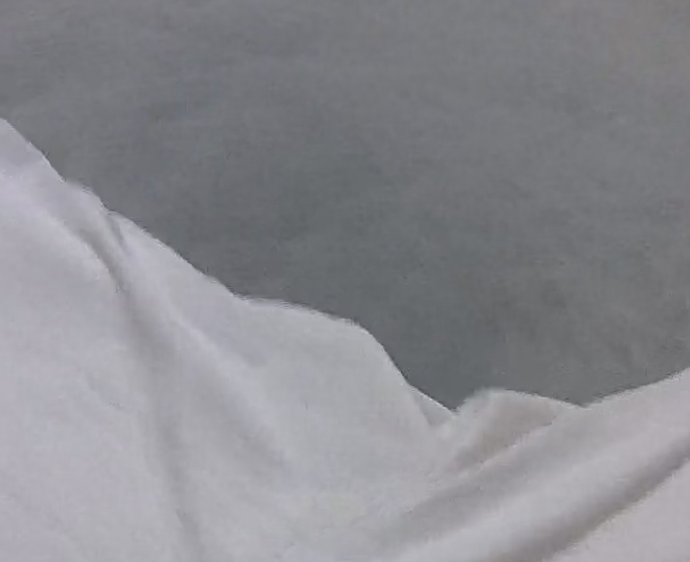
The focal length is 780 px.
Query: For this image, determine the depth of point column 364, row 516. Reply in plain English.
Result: In camera coordinates, point column 364, row 516 has a depth of 18.4 cm.
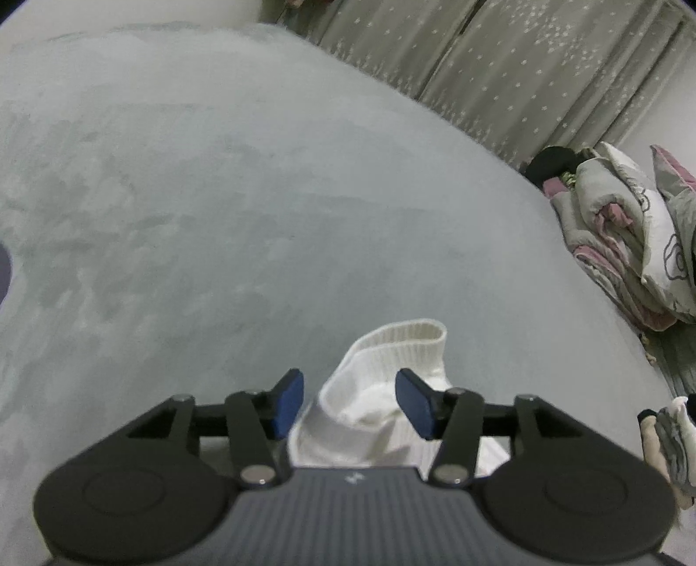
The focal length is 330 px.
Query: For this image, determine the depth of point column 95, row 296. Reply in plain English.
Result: In camera coordinates, point column 95, row 296 has a depth of 14.6 cm.
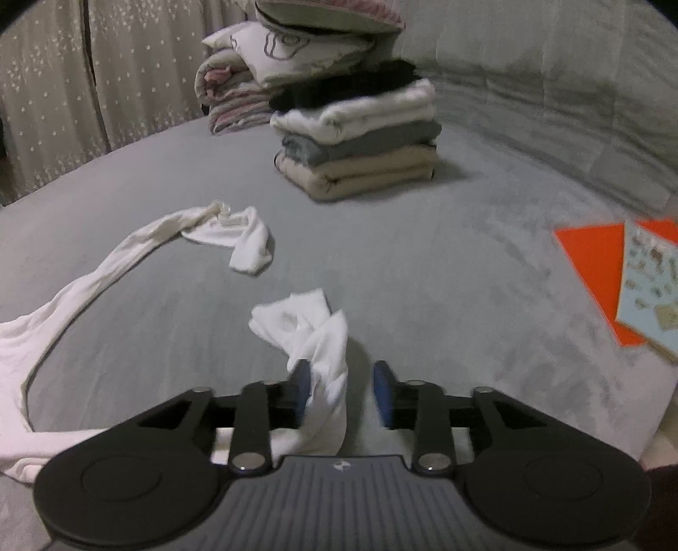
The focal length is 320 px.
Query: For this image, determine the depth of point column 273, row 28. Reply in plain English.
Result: In camera coordinates, point column 273, row 28 has a depth of 67.3 cm.
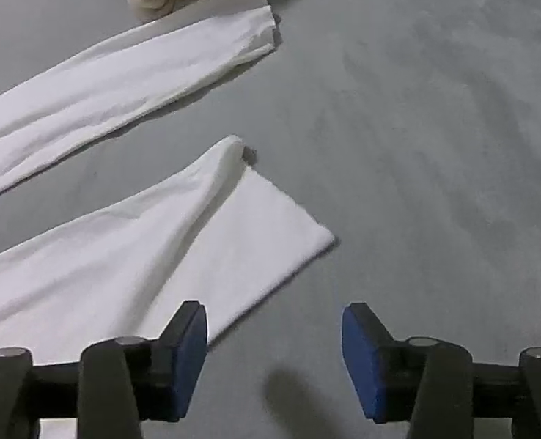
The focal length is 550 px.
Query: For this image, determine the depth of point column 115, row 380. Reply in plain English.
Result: In camera coordinates, point column 115, row 380 has a depth of 8.1 cm.
